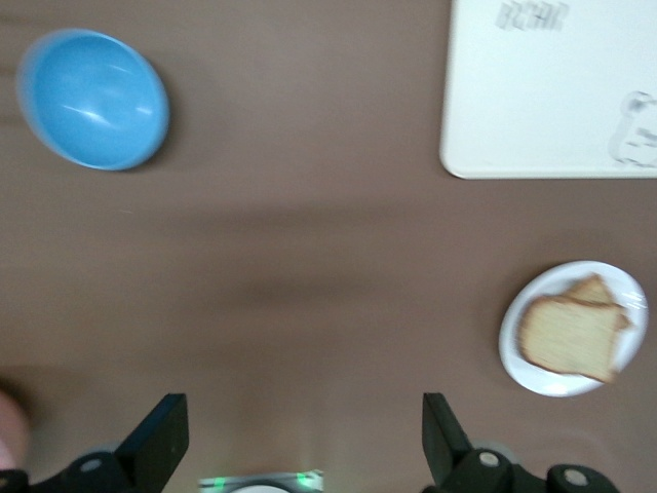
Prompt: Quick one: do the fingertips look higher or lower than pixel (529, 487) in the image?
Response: higher

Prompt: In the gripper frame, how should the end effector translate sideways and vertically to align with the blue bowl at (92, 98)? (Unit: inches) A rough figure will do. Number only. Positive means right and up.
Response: [-10, 8]

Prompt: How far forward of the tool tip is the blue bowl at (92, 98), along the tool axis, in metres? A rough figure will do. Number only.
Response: 0.30

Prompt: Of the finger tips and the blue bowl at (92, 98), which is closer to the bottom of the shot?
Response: the finger tips

